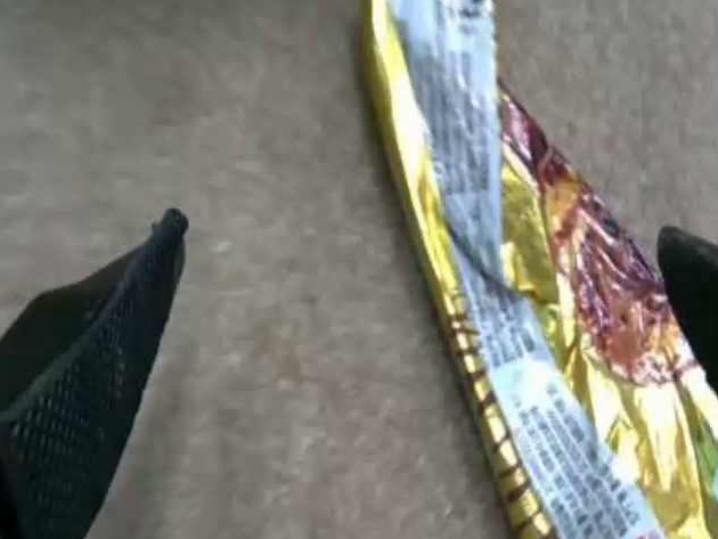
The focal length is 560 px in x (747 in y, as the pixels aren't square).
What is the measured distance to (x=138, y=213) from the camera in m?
0.154

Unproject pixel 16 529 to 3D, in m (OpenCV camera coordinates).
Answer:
(-0.043, 0.025, 0.071)

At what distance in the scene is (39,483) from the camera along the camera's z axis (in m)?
0.074

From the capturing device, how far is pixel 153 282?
10.6 cm

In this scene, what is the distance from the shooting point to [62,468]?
0.079 m

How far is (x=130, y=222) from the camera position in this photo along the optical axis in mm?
152

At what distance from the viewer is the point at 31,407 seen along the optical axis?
0.236ft

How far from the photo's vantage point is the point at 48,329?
8.7 centimetres

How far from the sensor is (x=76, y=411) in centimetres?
8.1

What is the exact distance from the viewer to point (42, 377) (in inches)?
3.02
